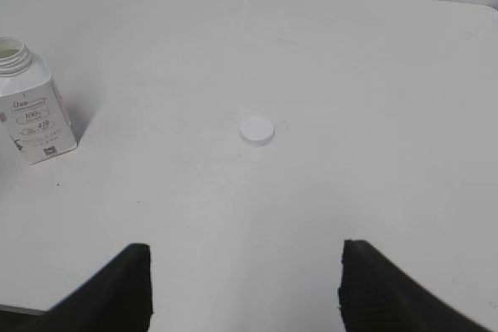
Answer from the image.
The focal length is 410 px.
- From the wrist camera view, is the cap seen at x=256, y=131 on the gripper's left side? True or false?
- False
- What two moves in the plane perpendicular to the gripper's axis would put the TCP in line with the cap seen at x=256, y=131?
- 15 millimetres to the right and 63 millimetres down
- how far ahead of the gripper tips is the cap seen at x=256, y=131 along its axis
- About 348 millimetres
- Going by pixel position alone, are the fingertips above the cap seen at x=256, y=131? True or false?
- False
